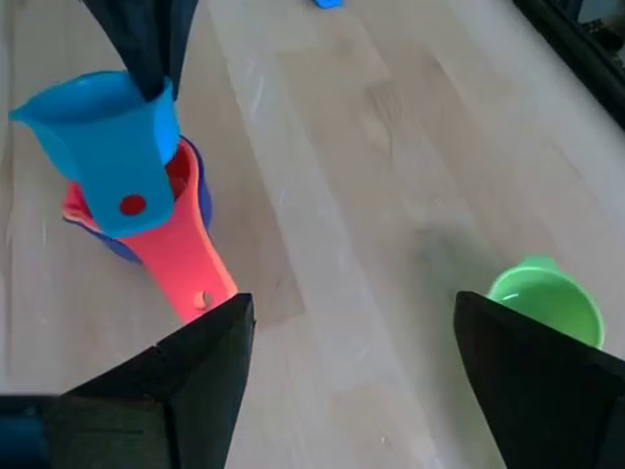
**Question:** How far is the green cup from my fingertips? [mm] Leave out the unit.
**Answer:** 195

